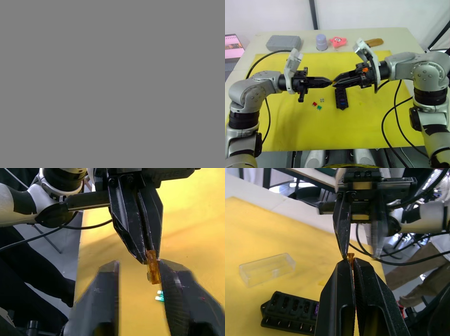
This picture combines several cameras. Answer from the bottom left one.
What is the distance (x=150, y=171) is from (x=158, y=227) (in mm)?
56

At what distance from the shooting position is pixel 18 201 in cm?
29.7

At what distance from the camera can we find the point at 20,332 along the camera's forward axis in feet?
0.983

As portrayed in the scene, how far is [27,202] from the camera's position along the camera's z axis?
30.7 cm

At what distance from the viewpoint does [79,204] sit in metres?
0.167

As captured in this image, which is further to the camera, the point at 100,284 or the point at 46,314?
the point at 46,314

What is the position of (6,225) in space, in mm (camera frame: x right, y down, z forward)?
(-170, -44, 305)

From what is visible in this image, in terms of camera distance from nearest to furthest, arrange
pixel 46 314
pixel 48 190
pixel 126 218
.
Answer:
1. pixel 126 218
2. pixel 48 190
3. pixel 46 314

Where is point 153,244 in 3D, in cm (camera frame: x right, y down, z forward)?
(2.4, -0.5, 11.1)

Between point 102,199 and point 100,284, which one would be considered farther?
point 102,199

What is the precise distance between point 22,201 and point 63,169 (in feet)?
0.289

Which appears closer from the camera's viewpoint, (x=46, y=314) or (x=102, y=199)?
(x=102, y=199)

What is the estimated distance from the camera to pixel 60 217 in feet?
1.107

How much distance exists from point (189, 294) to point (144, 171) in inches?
4.40

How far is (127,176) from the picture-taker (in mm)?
142

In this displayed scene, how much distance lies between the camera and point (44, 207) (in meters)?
0.318

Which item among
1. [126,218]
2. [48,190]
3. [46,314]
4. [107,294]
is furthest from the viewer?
[46,314]

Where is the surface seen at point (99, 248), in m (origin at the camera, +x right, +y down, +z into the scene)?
(-0.027, -0.008, 0.409)

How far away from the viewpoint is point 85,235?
46.0 cm

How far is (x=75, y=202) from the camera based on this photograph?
0.166 m

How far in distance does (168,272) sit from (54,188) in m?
0.277

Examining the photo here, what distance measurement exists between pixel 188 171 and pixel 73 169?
0.566 ft
